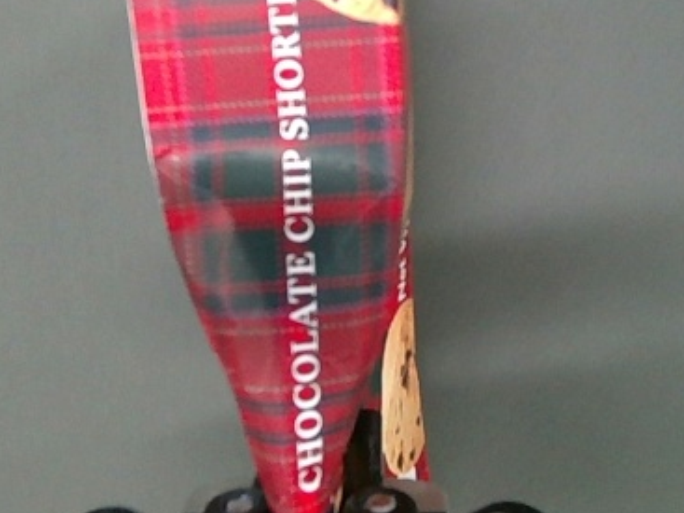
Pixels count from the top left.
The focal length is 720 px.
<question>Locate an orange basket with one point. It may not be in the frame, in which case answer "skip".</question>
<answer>skip</answer>
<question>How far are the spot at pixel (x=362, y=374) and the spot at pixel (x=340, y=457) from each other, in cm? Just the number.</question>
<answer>1.4</answer>
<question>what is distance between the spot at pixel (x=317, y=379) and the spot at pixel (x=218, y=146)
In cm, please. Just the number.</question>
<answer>3.5</answer>
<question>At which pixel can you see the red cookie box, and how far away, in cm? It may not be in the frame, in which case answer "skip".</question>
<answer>(x=282, y=150), 9.3 centimetres</answer>
